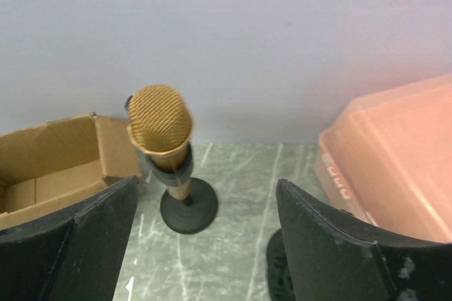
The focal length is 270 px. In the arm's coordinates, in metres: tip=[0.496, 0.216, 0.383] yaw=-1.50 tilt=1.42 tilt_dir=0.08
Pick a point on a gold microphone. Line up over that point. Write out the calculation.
Gold microphone: at (161, 128)
Where the gripper would land: (230, 273)
Offset right in the image ≈ -0.033 m
Offset up in the image ≈ 0.047 m
Image right, in the arm's axes = (cos(yaw), sin(yaw)) = (cos(-1.50), sin(-1.50)) = (0.071, -0.997)
Image up, in the arm's axes = (-sin(yaw), cos(yaw)) = (0.997, 0.071)
Move = offset right × image right + offset up × image up = -0.033 × (0.071, -0.997) + 0.047 × (0.997, 0.071) = (0.045, 0.036) m
Goal = tip + move = (0.496, 0.216) + (0.045, 0.036) = (0.541, 0.252) m
Distance to move = √(0.045² + 0.036²) = 0.058 m
Lined up already (within 0.02 m)? 0.058 ≥ 0.02, so no
